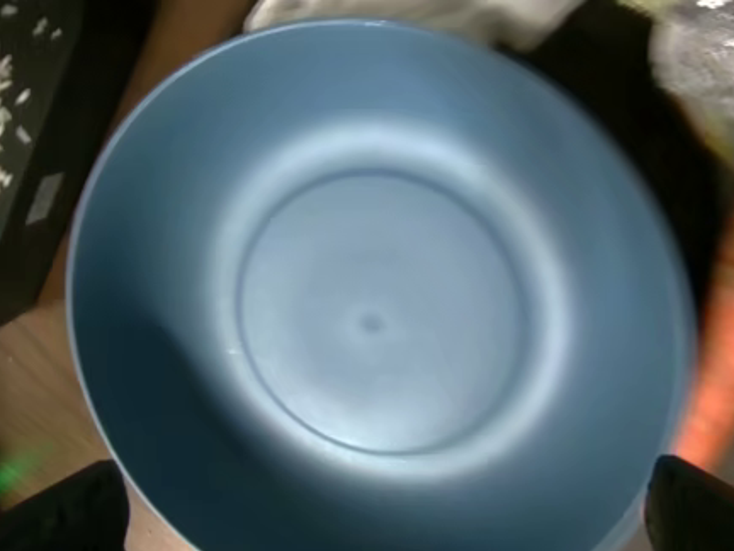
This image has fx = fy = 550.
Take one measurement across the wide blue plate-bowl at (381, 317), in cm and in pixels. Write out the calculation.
Physical span ≈ 19.8 cm
Edges: (68, 316), (690, 316)
Span in pixels = 690 − 68 = 622 px
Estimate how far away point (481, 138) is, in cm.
18.4
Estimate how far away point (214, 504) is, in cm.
22.0
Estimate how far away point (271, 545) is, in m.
0.216
